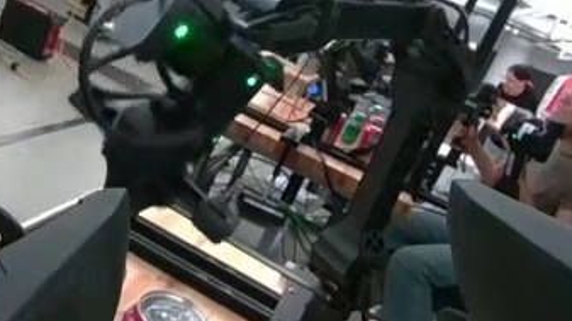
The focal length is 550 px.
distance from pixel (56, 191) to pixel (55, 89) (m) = 1.6
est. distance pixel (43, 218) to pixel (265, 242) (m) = 2.0
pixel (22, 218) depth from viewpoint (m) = 2.3
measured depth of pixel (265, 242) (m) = 2.7
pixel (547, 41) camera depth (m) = 5.1
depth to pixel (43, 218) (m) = 0.7
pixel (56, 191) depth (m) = 2.6
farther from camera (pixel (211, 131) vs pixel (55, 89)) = pixel (55, 89)
